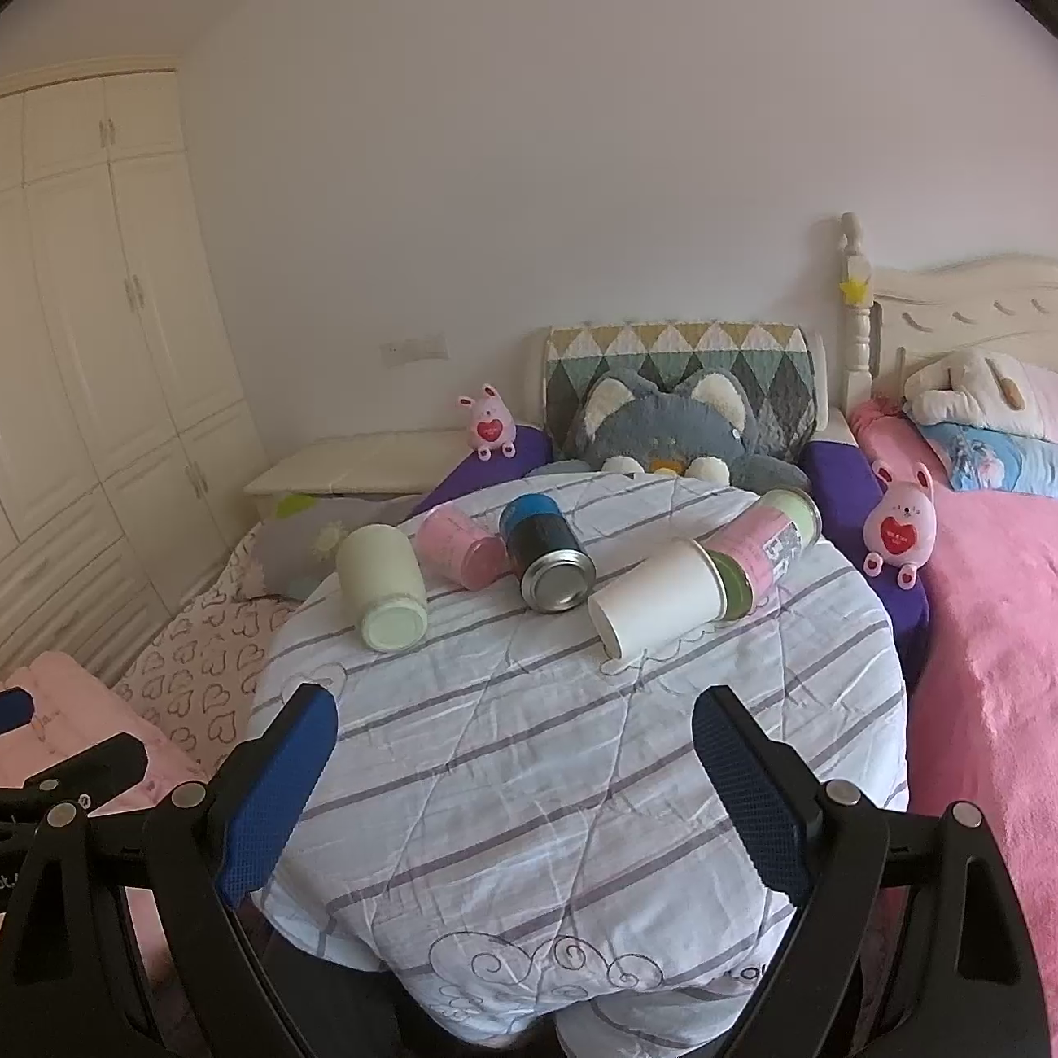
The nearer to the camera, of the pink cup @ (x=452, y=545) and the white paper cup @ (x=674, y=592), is the white paper cup.
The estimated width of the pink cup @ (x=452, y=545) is 2in.
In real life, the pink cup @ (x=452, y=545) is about 3in long.
